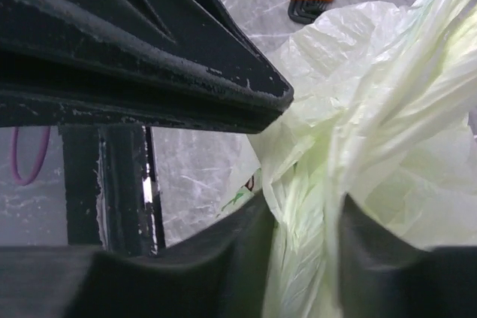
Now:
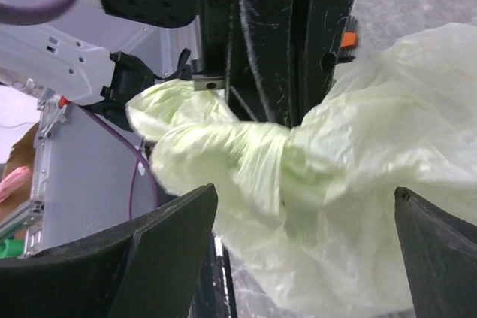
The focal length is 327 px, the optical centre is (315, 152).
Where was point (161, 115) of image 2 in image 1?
moved
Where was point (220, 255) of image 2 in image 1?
[149, 201]
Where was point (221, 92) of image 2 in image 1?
hidden
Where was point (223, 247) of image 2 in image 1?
[153, 193]
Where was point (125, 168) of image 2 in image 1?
hidden
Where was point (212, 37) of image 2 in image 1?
moved
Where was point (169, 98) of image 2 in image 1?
moved
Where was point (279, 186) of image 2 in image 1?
moved
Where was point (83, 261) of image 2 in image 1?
on the gripper
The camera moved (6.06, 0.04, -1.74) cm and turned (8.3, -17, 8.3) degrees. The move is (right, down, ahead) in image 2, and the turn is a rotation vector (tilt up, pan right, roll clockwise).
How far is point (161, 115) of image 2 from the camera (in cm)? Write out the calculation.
Match in image 1: it moved, so can't triangulate
Estimated depth: about 18.4 cm
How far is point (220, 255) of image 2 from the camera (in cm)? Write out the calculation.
Match in image 1: (149, 201)
Lens distortion: small
Without the rotation = (149, 201) rotated by (-8.3, 17, -8.3) degrees = (265, 260)
Disparity in x = 265 - 220 = 45 px
Pixels from centre = 265 - 315 = -50 px
Depth = (focal length * move right - pixels from centre * move ahead) / disparity = (327 * 6.06 - (-50) * (-1.74)) / 45 = (1981.62 - 87) / 45 = 1894.62 / 45 = 42.1 cm
